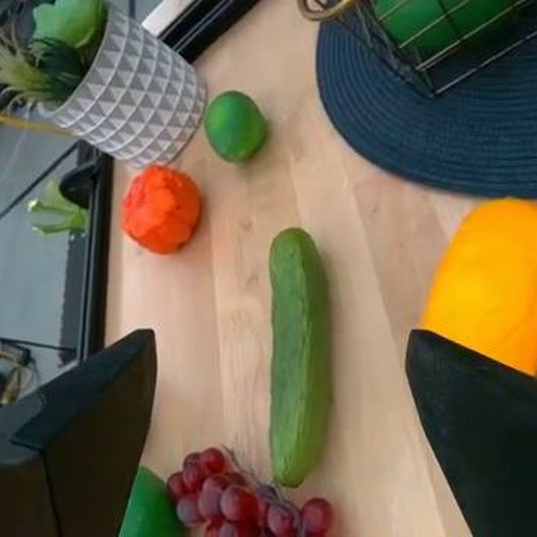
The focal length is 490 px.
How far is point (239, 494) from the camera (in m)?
0.273
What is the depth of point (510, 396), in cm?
7.2
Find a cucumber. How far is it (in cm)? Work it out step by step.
Pixel: (297, 273)
Endpoints: (299, 228), (299, 485)
Size in pixels = 485 - 228 = 257 px
Real size ≈ 16.0 cm
Depth = focal length * real size / size in pixels = 490 * 16.0 / 257 = 30.5 cm
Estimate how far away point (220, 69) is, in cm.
52.1
